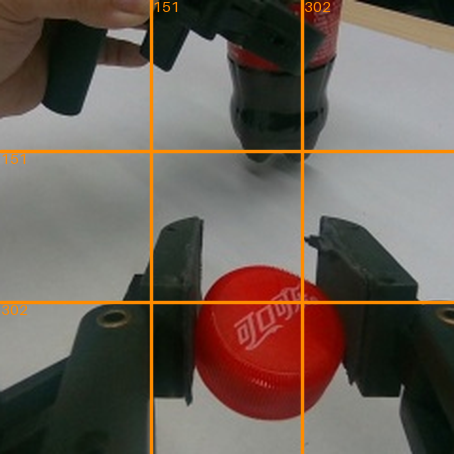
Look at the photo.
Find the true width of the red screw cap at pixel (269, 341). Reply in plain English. My estimate is 0.028 m.
